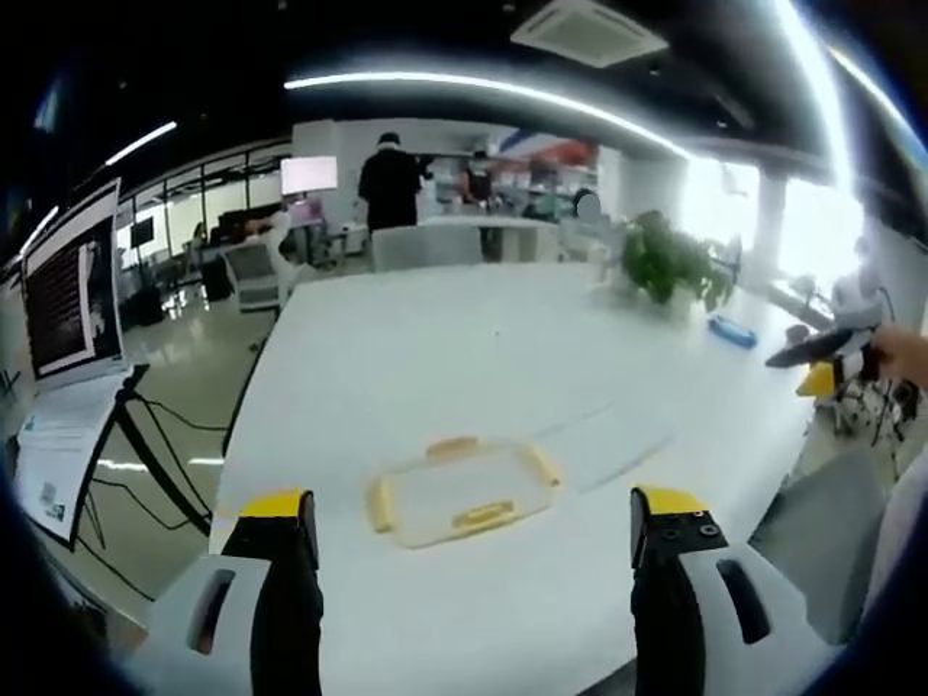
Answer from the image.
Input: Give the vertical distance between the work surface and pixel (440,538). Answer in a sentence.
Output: Its height is 0 cm.
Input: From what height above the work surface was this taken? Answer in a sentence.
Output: The camera is at 29 cm.
